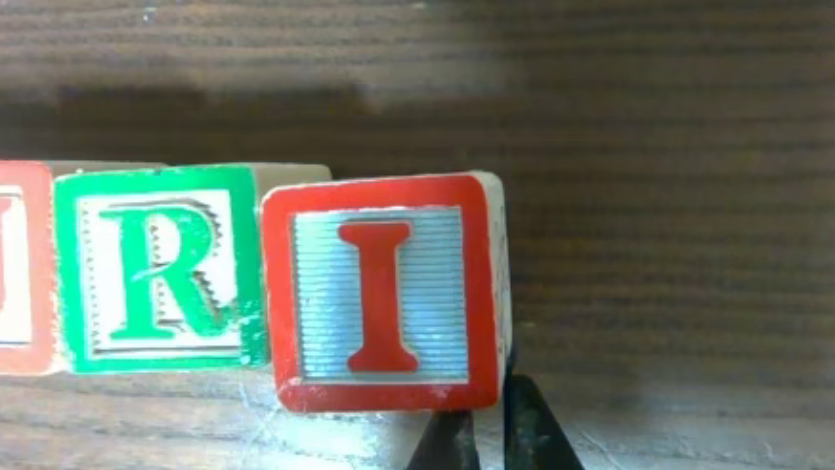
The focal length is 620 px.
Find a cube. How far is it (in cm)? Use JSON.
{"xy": [386, 245], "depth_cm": 7.8}
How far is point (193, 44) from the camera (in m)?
0.112
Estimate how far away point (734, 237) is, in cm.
10.4
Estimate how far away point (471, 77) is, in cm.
10.7
